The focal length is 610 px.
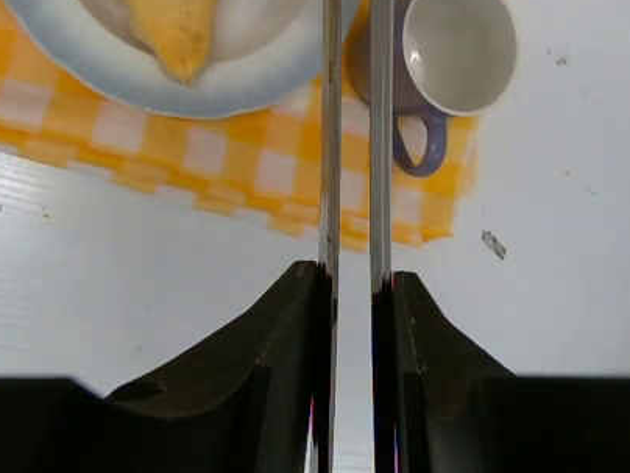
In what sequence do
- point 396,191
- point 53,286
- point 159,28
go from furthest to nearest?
1. point 396,191
2. point 53,286
3. point 159,28

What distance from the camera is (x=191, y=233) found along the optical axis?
0.400 m

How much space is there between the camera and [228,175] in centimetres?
38.8

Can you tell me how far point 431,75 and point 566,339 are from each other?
272 mm

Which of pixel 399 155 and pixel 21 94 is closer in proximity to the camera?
pixel 21 94

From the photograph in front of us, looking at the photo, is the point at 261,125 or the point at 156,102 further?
the point at 261,125

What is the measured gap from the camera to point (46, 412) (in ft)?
0.136

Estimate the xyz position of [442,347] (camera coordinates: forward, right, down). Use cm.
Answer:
(9.3, 2.0, 1.7)

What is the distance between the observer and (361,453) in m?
0.464

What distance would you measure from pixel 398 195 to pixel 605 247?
231 mm

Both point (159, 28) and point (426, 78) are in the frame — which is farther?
point (426, 78)

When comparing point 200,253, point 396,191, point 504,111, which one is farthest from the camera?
point 504,111

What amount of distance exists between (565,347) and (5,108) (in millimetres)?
461

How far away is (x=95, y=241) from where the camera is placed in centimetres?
38.1

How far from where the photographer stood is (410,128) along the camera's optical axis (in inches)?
16.35

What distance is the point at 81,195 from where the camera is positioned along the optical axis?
37.5 cm

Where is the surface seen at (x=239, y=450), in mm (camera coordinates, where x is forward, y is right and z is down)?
(79, -9, 27)

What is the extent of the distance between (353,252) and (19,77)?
0.756 feet

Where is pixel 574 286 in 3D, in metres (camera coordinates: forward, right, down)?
(0.525, 0.230, 0.044)

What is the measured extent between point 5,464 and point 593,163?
1.815 feet

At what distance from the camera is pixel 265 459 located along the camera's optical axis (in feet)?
0.305

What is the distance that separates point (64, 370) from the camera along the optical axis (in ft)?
1.258

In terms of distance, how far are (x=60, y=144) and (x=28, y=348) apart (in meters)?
0.121
